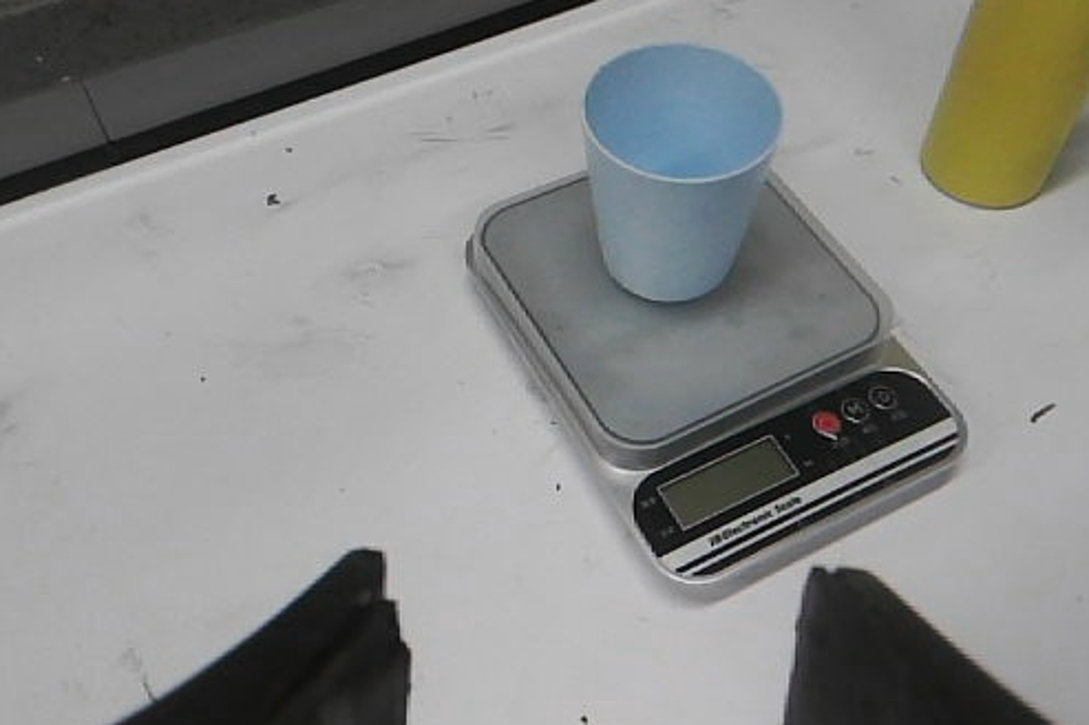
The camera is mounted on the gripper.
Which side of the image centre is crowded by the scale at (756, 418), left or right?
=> Right.
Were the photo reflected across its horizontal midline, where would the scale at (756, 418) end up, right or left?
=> Right.
